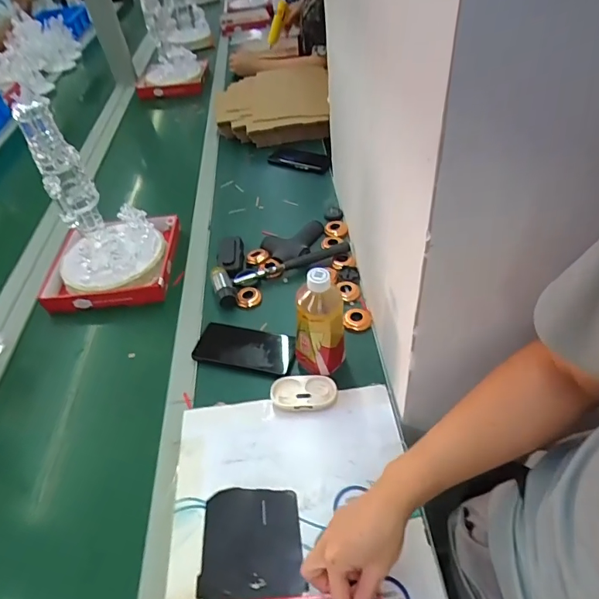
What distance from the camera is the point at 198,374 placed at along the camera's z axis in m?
0.707

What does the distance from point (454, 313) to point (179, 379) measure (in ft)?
1.441

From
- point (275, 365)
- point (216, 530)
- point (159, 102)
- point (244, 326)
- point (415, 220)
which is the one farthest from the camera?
point (159, 102)

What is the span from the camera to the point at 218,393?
0.681 m

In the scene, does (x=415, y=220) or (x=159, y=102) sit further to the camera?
(x=159, y=102)

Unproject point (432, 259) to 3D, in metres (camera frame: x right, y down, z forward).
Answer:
(0.123, -0.037, 0.410)

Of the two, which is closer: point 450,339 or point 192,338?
point 450,339

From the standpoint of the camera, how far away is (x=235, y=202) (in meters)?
1.044

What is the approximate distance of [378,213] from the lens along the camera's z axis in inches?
23.31

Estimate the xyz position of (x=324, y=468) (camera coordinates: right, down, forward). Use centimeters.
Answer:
(3.3, 22.3, 58.3)

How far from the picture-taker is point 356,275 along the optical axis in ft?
2.709

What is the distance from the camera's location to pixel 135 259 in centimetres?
85.9

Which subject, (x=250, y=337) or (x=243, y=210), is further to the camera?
(x=243, y=210)

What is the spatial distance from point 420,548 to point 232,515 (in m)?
0.236

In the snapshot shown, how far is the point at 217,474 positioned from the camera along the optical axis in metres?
0.591

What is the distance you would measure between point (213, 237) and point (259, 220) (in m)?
0.133

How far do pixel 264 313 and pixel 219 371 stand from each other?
0.477ft

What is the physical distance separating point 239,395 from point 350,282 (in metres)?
0.291

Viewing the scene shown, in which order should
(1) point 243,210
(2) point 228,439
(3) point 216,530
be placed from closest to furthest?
(3) point 216,530, (2) point 228,439, (1) point 243,210

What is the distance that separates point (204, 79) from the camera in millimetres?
1654

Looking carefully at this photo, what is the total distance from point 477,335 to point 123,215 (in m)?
0.738

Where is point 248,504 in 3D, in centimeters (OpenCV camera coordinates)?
(-6.6, 26.2, 56.3)

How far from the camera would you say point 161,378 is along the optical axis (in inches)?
31.57
